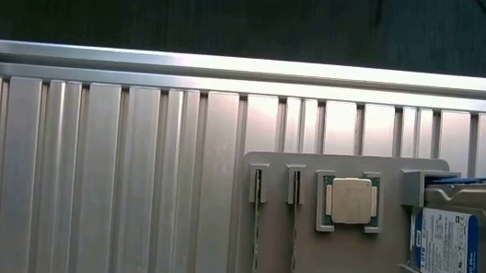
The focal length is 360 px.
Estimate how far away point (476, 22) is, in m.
1.259
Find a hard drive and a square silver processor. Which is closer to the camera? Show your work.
Hard drive: at (480, 271), depth ≈ 23.9 cm
Square silver processor: at (352, 192), depth ≈ 34.6 cm
Comparison: 23.9 < 34.6
Answer: hard drive
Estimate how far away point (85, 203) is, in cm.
35.9
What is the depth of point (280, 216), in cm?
35.7
